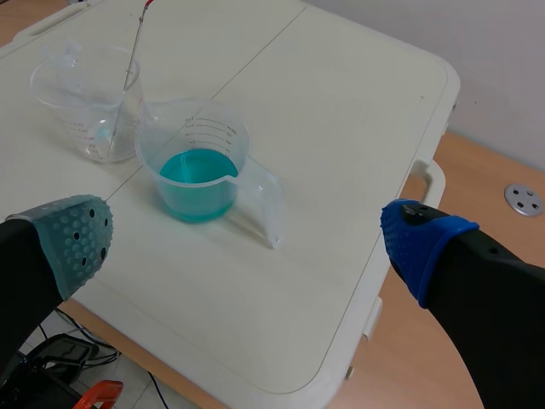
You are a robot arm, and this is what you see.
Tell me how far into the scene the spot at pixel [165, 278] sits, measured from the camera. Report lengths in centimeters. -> 30.4
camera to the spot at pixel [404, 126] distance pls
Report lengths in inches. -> 17.3
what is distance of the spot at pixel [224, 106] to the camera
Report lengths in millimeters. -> 306
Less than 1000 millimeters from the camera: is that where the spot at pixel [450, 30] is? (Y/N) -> Y
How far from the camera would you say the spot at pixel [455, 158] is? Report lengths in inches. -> 27.7
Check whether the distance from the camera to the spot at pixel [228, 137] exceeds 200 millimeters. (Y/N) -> Y
